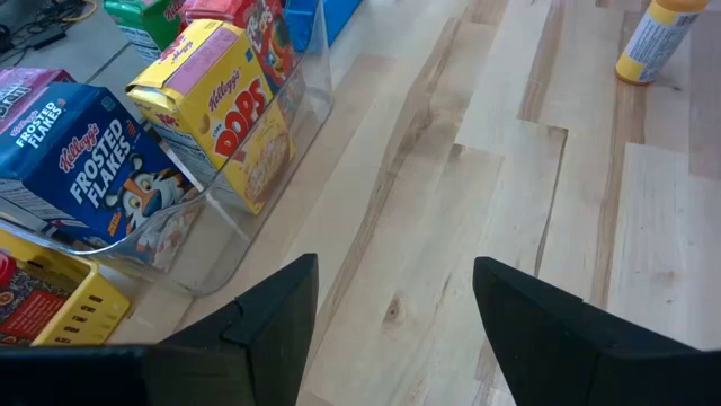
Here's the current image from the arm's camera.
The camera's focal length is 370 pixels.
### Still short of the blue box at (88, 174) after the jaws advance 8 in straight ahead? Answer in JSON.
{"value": false}

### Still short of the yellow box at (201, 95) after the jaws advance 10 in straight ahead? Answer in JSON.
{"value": false}

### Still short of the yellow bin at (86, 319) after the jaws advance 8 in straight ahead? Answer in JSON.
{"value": false}

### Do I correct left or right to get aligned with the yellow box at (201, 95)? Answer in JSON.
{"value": "left"}

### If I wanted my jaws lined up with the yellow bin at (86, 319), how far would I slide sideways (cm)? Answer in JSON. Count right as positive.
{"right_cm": -19.3}

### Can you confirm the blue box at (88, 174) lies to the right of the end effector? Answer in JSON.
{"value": false}

